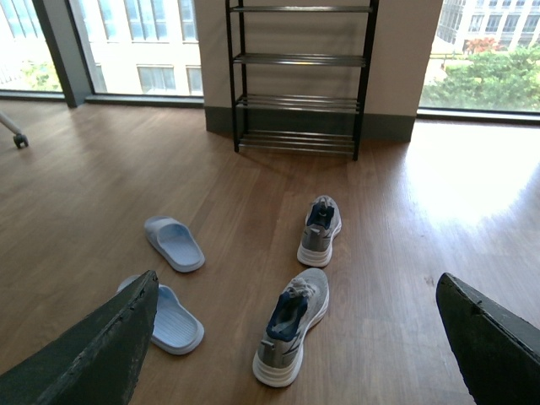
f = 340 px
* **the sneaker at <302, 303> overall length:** 253 mm
